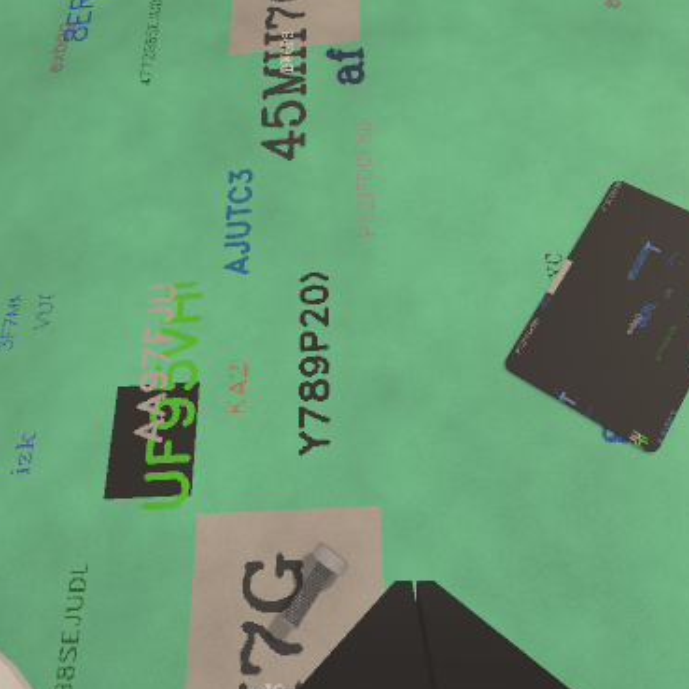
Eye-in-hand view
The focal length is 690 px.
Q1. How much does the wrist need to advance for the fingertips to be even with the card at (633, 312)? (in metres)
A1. 0.135

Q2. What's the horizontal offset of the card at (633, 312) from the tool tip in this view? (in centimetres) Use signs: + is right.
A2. 8.8

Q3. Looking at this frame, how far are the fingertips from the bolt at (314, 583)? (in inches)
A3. 4.5

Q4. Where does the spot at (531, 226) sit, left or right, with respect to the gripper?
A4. right

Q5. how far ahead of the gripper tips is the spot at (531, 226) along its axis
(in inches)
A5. 6.4

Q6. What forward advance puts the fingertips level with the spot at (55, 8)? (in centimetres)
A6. 27.1

